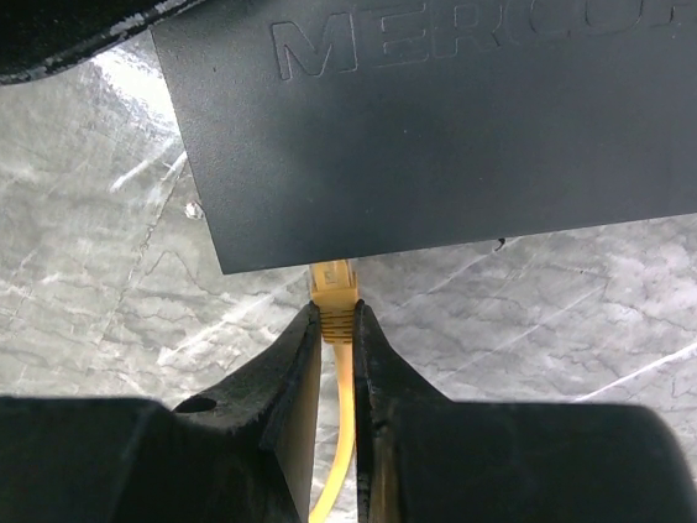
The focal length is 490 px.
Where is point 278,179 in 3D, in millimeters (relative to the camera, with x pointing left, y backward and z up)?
(16, -114, 19)

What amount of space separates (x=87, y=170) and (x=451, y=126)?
0.101 metres

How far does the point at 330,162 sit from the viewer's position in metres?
0.111

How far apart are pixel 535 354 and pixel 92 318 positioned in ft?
0.495

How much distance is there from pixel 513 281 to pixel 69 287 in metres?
0.142

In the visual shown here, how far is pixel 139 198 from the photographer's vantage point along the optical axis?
0.462 ft

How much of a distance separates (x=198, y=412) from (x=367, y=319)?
0.205 ft

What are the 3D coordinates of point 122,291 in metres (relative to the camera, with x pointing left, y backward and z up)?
(0.072, -0.156, -0.009)

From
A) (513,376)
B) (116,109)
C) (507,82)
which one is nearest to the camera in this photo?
(507,82)

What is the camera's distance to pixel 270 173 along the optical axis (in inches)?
4.44

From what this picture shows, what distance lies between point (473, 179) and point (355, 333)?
0.045m

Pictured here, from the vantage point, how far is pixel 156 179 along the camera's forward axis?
0.138 metres

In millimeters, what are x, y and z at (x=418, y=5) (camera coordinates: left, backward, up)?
(-14, -96, 51)

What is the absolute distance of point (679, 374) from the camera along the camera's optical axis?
17.4cm

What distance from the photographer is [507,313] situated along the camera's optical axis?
0.161 metres

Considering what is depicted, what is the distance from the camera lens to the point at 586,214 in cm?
11.7

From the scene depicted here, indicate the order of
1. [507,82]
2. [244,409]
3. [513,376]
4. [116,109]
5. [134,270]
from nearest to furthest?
1. [244,409]
2. [507,82]
3. [116,109]
4. [134,270]
5. [513,376]

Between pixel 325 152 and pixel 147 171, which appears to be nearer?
pixel 325 152

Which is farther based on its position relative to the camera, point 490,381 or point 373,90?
point 490,381

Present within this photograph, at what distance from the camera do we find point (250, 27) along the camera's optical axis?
97mm

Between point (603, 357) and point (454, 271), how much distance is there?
6.7cm

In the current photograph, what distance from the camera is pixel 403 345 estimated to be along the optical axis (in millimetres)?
167

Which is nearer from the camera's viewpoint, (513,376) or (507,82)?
(507,82)
